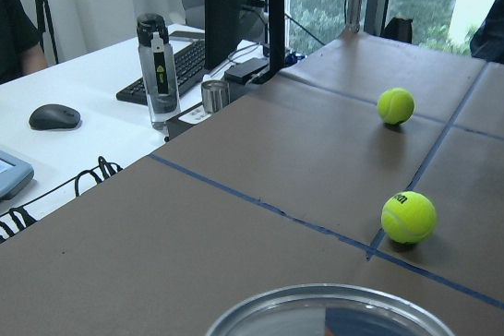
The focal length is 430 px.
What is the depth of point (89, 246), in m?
0.54
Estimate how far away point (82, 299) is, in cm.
47.4
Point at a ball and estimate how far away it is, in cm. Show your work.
Location: (409, 215)
Edges: (381, 217), (436, 217)
Size in pixels = 436 - 381 = 55 px
Physical size ≈ 6.7 cm
Distance = focal length · physical size / size in pixels = 430 · 6.7 / 55 = 52.4 cm
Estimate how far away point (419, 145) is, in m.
0.77
